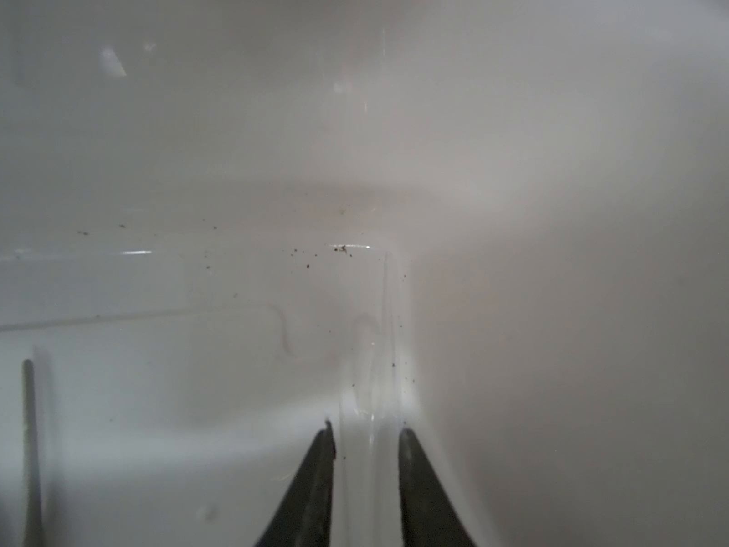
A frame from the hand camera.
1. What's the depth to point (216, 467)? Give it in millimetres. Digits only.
111
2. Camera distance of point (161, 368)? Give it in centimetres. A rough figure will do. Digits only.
11
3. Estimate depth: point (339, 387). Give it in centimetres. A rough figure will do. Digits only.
12
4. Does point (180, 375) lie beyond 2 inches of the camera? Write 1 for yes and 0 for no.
1
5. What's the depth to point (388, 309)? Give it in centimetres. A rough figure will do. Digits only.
13
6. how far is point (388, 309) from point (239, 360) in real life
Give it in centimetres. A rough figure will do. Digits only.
6
